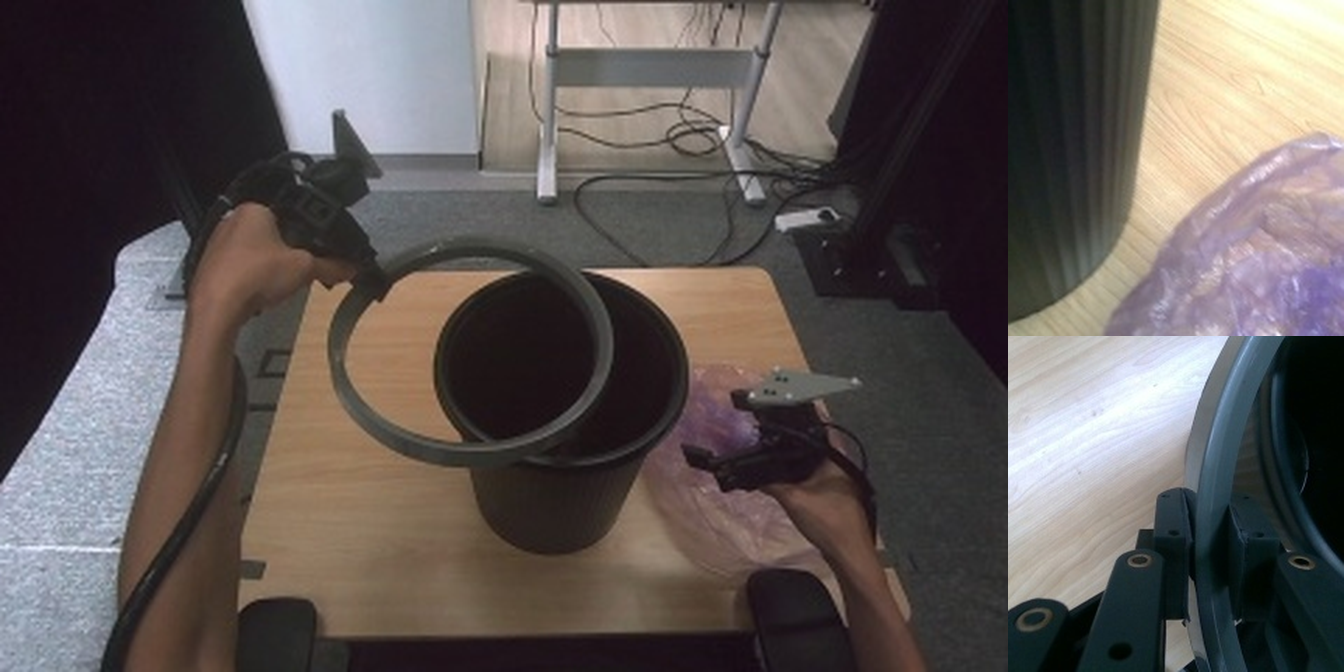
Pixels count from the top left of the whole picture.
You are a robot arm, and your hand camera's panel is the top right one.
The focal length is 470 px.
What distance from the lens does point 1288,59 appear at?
0.392 m

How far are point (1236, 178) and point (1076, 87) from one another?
0.390 feet

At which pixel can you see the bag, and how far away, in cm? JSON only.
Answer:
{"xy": [1288, 295], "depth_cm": 26.2}

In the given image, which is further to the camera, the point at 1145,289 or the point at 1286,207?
the point at 1286,207

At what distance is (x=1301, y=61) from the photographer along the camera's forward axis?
392 millimetres

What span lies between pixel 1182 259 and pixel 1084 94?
0.097m

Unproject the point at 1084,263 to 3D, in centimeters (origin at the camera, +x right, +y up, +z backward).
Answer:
(-4.8, -5.0, -24.5)

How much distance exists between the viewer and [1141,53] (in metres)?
0.166

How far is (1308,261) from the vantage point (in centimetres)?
27.4

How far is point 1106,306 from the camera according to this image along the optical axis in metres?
0.259

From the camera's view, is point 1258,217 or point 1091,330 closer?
point 1091,330

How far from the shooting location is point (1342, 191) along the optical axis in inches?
11.79

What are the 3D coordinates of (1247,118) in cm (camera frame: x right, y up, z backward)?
(5.1, 3.6, -35.0)

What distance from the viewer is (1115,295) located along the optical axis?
0.263 metres

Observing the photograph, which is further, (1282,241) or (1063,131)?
(1282,241)

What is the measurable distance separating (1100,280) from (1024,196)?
0.399ft

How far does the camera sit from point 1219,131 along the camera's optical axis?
34.0 cm

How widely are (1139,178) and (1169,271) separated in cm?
11.3
